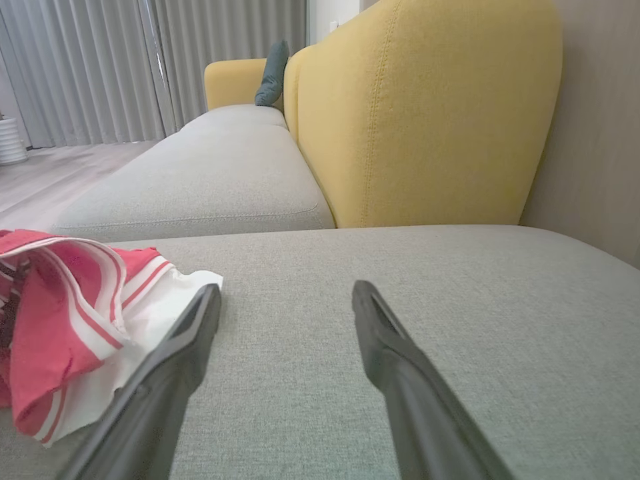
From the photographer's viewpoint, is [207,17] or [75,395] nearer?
[75,395]

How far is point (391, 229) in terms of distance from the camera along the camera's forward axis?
46.7cm

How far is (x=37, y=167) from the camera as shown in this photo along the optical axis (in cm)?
247.8

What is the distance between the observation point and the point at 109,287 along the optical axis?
0.691 feet

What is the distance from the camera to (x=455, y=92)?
1.638 feet

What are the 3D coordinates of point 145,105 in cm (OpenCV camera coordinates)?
(-182.2, -140.6, 333.3)

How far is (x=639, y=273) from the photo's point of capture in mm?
373

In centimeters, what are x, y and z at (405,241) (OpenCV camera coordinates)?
(10.0, 0.3, 40.4)

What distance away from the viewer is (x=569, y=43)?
536mm

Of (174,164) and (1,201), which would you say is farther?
(1,201)

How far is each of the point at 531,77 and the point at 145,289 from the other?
0.575 m

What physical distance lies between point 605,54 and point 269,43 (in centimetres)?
339.9

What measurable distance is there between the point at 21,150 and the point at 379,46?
141.36 inches

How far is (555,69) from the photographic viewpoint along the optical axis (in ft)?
1.677

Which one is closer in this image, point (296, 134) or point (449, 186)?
point (449, 186)

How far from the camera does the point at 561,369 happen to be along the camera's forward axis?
0.736 ft

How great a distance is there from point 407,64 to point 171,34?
3531 millimetres

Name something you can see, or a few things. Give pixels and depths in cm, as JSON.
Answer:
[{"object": "yellow backrest", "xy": [421, 121], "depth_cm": 51.0}]
